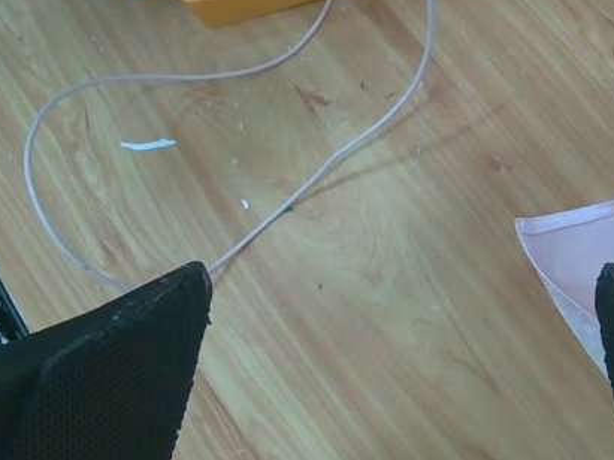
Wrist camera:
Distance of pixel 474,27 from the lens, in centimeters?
36 cm

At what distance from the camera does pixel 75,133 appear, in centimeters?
41 cm

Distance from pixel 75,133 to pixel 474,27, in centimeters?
24 cm

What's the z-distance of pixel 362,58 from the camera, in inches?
15 in

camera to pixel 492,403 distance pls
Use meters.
0.32 m

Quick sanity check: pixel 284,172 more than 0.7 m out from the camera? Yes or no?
No

